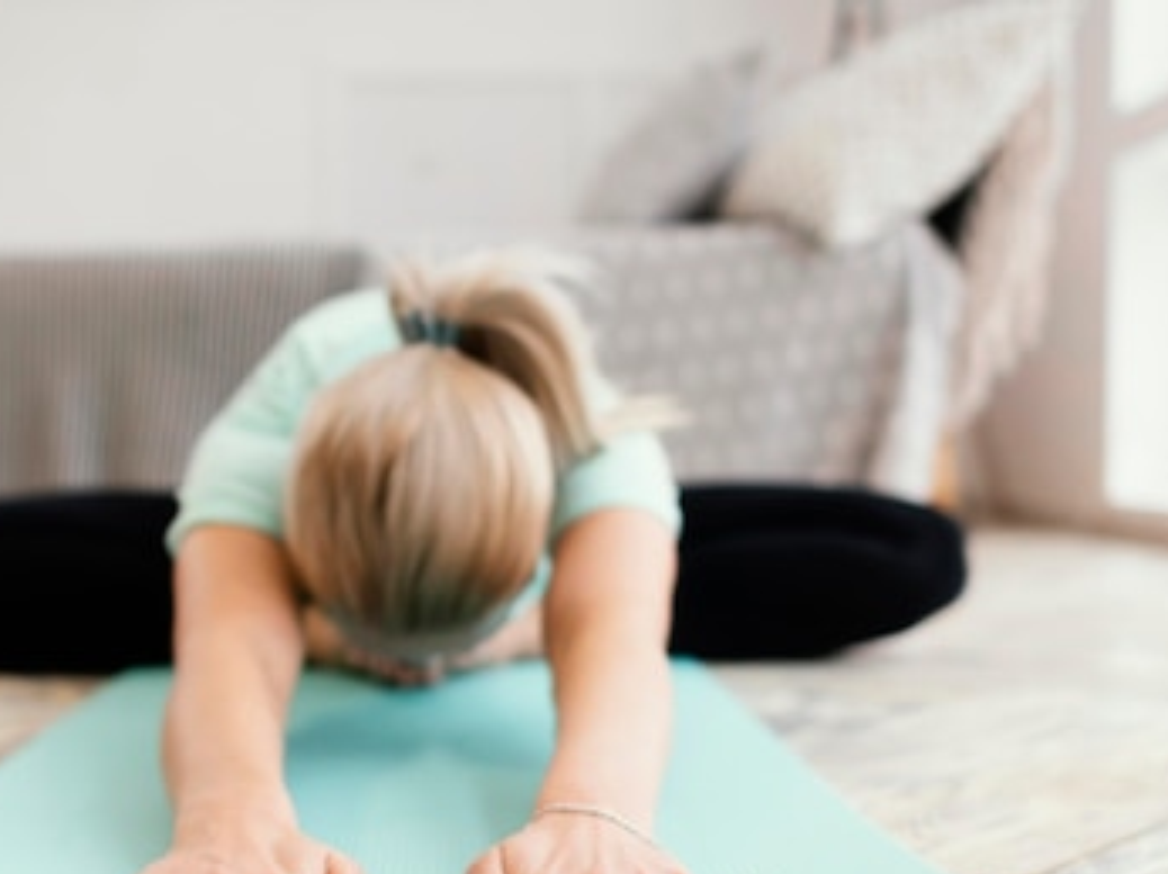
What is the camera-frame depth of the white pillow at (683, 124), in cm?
286.9
